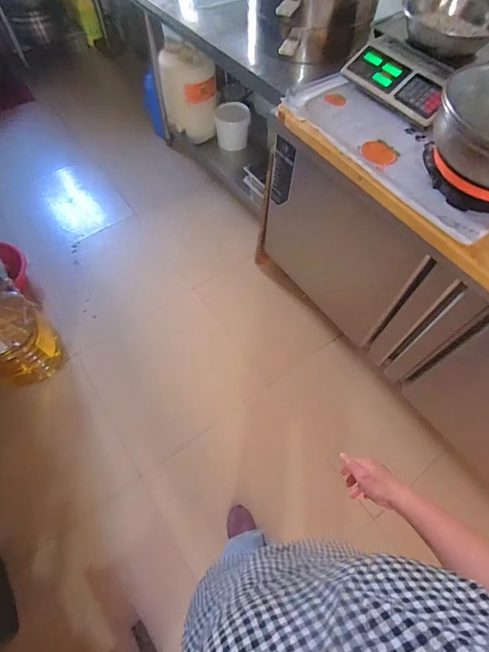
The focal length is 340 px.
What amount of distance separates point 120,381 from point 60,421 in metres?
0.26

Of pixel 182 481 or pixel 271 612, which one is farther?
pixel 182 481

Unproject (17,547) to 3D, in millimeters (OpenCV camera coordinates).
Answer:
(-752, 731, 1139)

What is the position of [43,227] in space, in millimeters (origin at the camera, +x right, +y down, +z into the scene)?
(-993, -489, 1706)

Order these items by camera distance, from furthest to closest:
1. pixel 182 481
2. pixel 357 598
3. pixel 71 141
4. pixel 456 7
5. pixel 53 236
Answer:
1. pixel 71 141
2. pixel 53 236
3. pixel 182 481
4. pixel 456 7
5. pixel 357 598

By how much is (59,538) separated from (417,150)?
1.54 metres

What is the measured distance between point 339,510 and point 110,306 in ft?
3.92

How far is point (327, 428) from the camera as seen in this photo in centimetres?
130.5

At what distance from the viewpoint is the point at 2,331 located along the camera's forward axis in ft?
3.83

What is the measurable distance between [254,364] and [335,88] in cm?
95.9

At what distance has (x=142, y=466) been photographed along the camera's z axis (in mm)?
1270

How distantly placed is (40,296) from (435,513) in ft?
5.25

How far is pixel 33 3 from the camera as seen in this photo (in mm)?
1973

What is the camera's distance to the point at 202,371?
1431mm

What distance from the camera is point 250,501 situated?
1.16m

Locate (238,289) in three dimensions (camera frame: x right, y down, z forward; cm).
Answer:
(-2.9, -16.4, 154.5)

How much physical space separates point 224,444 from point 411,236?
0.88 m

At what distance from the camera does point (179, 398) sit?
1.39m

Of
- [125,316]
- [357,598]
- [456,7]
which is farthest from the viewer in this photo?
[125,316]

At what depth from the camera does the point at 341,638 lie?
0.21m

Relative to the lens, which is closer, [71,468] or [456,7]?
[456,7]

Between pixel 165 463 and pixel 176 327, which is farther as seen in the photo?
pixel 176 327

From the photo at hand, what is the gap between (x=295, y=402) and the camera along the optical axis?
134.3 centimetres
